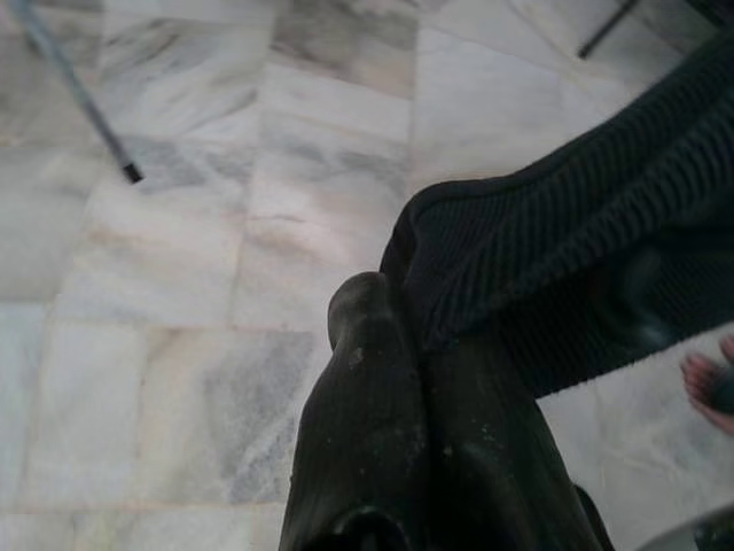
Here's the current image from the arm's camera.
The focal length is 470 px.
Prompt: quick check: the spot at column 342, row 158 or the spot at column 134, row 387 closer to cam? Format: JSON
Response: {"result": "spot at column 134, row 387"}

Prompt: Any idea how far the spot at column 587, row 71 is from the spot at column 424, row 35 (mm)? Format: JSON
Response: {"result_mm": 348}

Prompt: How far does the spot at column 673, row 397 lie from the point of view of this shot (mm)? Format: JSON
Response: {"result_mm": 723}

